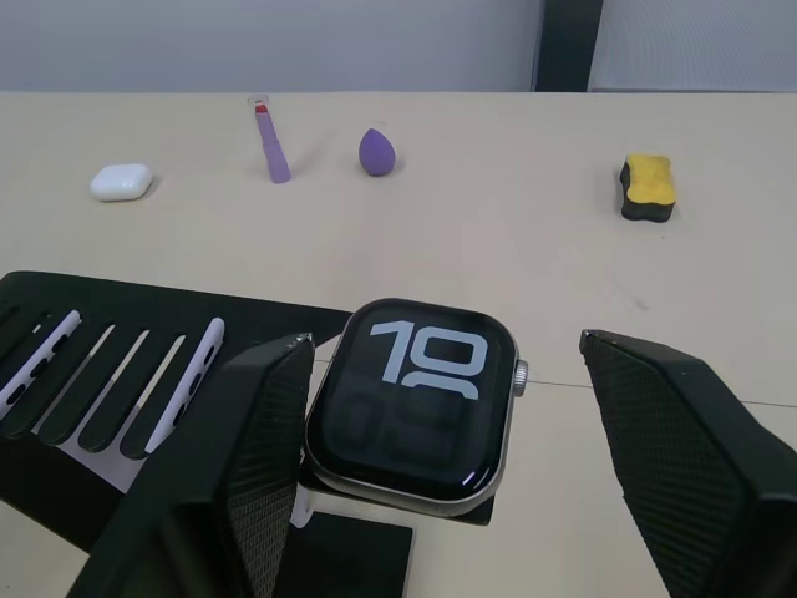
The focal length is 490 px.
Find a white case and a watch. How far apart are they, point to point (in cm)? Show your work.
White case: pixel (120, 183), depth ≈ 48.5 cm
Watch: pixel (414, 401), depth ≈ 9.3 cm
Offset in the image plane ≈ 31.0 cm
Depth offset = 48.5 - 9.3 = 39.2 cm
Straight-line distance = sqrt(offset in the image plane^2 + depth offset^2) = sqrt(31.0^2 + 39.2^2) = 50.0 cm
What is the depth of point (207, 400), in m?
0.069
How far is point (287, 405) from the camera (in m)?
0.084
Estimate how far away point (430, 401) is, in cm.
9.3
